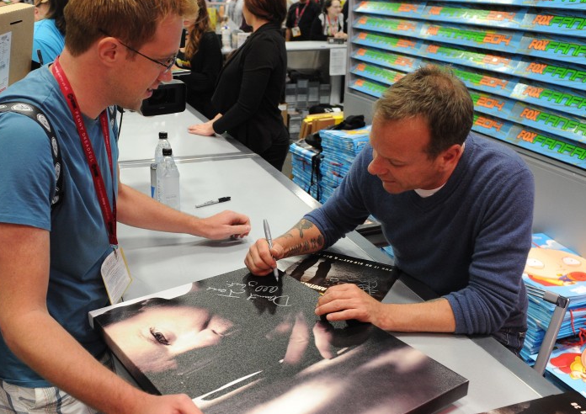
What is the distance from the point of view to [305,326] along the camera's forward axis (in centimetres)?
126

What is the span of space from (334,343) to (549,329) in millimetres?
1040

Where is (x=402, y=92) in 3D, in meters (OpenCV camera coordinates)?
(0.26, -0.27, 1.42)

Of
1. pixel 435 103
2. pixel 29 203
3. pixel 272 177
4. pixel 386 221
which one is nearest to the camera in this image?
pixel 29 203

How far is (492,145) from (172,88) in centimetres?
154

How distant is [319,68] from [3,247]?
615 cm

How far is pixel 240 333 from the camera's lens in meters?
1.23

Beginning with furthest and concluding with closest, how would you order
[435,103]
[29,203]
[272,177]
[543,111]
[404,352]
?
[543,111] → [272,177] → [435,103] → [404,352] → [29,203]

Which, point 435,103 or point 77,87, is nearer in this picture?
point 77,87

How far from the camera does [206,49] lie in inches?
169

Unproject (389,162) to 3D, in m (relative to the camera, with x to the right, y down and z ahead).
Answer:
(0.24, -0.11, 1.49)

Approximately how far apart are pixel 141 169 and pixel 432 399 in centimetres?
187

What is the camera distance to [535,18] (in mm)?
2947

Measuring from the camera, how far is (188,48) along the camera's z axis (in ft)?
14.2

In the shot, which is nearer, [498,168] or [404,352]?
[404,352]

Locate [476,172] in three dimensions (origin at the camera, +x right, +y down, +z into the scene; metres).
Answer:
(0.47, -0.09, 1.55)

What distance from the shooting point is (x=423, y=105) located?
140 centimetres

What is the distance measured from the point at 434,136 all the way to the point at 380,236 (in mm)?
1546

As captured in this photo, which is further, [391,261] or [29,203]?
[391,261]

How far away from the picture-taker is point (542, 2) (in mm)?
2870

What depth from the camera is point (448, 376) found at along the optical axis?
43.8 inches

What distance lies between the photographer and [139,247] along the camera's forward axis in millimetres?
1789

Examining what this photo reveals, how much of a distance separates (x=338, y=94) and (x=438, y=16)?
3.11 m
